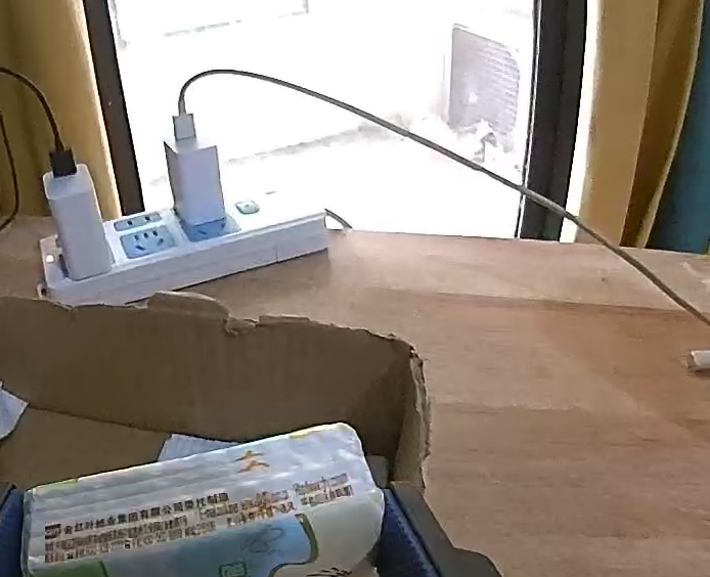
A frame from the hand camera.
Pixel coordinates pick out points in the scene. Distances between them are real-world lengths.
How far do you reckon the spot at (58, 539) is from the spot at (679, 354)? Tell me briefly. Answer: Best guess: 35 centimeters.
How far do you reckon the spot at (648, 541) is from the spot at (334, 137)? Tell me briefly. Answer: Best guess: 199 centimeters.
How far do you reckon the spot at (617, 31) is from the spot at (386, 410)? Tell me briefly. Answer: Best guess: 75 centimeters.
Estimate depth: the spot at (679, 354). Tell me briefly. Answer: The spot at (679, 354) sits about 34 centimeters away.
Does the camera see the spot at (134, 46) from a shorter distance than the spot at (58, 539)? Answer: nope
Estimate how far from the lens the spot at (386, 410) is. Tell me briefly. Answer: That's 26 centimeters.
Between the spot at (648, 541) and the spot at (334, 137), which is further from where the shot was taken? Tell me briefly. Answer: The spot at (334, 137) is further.
